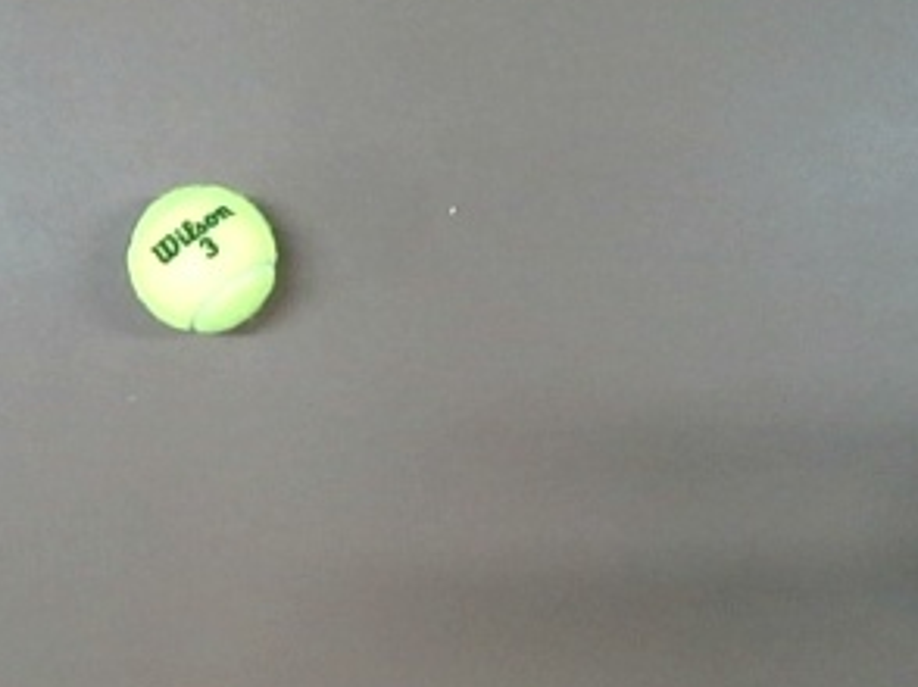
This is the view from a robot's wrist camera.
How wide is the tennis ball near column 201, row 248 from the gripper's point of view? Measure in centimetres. Approx. 6.7 centimetres
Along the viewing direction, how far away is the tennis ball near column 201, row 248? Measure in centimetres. Approx. 54.2 centimetres
